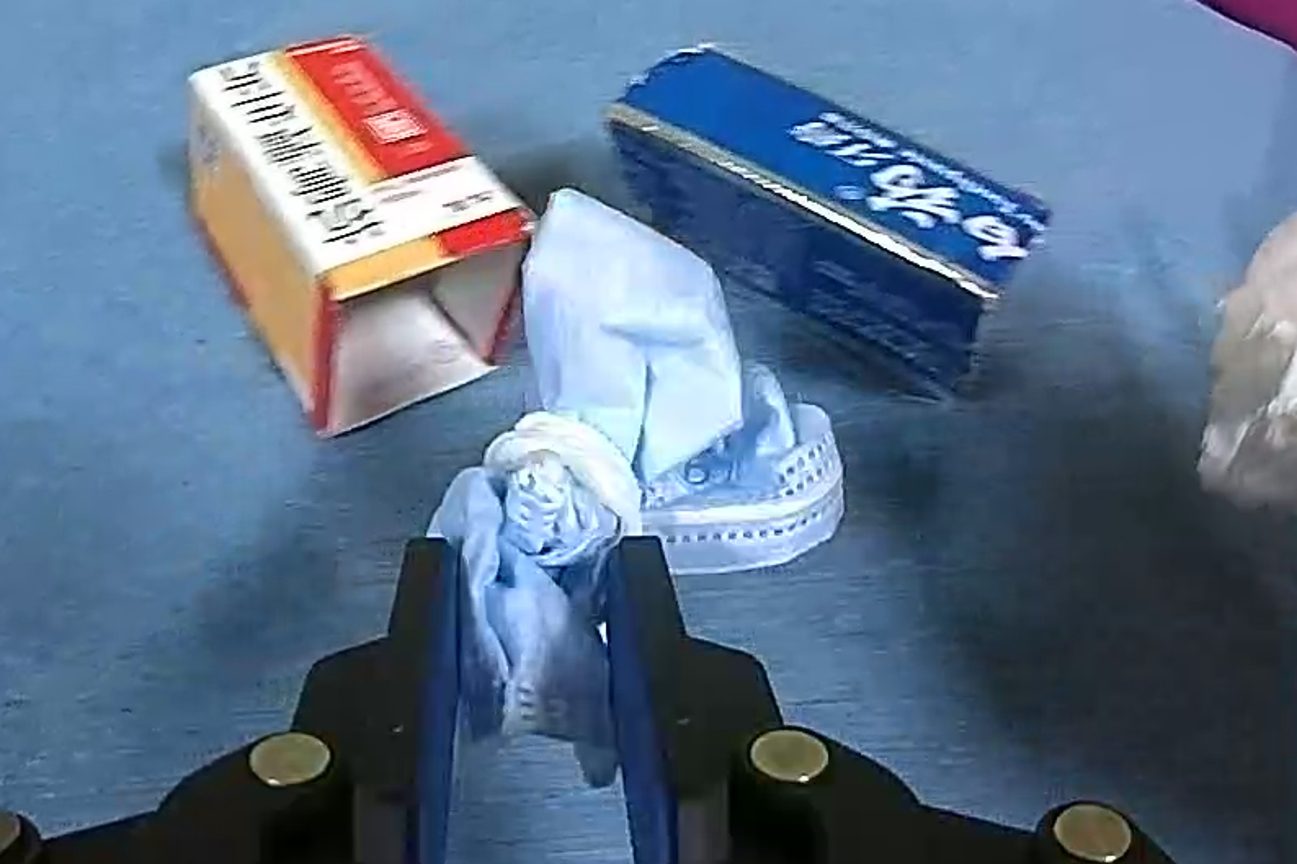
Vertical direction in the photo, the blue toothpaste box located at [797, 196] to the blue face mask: down.
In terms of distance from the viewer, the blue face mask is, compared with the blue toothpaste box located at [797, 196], closer.
